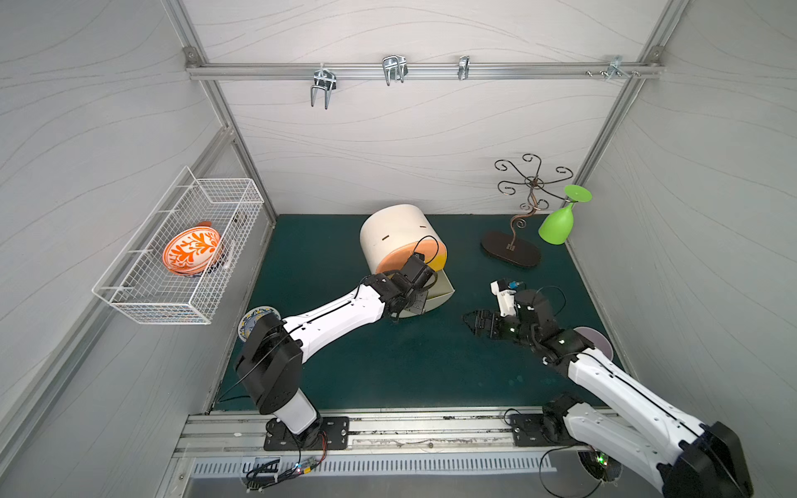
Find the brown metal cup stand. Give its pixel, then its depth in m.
(512, 249), 1.114 m
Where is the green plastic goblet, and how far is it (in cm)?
(554, 229), 89.4 cm
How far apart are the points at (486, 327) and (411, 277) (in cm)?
23.2
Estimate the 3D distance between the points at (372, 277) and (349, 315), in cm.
12.4
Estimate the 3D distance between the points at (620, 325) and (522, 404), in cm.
41.6
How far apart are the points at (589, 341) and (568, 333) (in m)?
0.036
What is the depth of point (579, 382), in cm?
55.2
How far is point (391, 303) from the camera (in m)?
0.591
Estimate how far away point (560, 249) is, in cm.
112.8
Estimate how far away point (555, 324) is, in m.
0.623
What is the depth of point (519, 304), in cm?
64.7
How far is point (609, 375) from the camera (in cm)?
51.8
